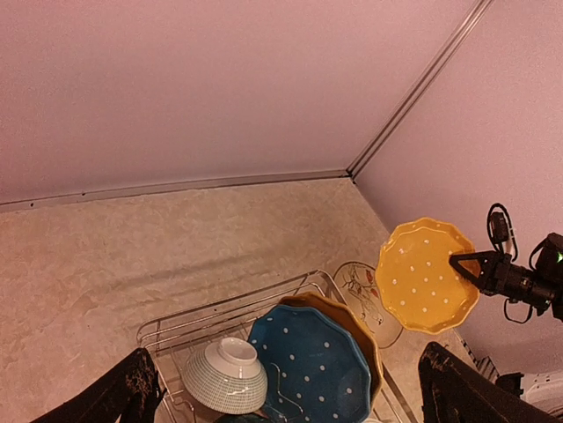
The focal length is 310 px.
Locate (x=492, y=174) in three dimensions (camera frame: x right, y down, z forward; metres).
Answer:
(0.540, -0.098, 0.671)

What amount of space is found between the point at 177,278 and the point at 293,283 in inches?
8.71

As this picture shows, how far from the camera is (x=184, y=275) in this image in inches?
19.32

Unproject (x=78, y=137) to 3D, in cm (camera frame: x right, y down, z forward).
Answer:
(-32.8, -12.0, 41.7)

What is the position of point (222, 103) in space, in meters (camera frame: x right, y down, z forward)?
(-0.108, -0.195, 0.529)

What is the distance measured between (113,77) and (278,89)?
0.31m

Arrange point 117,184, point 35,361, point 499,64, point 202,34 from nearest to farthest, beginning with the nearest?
point 35,361
point 202,34
point 117,184
point 499,64

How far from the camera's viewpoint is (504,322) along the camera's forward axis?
0.67 meters

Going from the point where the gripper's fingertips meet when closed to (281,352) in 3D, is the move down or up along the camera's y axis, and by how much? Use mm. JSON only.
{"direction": "down", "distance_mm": 135}

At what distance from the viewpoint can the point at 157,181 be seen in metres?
0.60

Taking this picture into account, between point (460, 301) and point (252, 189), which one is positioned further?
point (252, 189)

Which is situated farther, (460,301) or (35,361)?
(460,301)

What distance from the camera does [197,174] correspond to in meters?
0.65

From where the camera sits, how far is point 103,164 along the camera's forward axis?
0.49 meters

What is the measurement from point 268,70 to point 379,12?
259 millimetres

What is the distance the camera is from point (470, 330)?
2.471ft

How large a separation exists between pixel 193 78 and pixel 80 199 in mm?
298

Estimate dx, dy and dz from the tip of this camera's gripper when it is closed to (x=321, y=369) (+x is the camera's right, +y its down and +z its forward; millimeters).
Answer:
(46, 139, 246)

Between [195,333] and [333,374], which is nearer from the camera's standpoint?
[333,374]

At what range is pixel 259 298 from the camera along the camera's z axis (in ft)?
1.74

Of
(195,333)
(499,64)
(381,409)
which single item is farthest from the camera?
(499,64)

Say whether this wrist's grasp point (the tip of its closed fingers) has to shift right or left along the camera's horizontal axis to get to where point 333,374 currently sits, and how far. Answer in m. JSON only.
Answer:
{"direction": "right", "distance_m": 0.059}

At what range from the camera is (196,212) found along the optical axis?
0.59 m

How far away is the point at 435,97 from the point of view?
2.489 ft

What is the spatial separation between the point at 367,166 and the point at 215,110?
59.0 centimetres

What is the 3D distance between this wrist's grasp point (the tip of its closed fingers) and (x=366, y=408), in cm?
27.0

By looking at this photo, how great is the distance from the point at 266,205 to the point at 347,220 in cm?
23.0
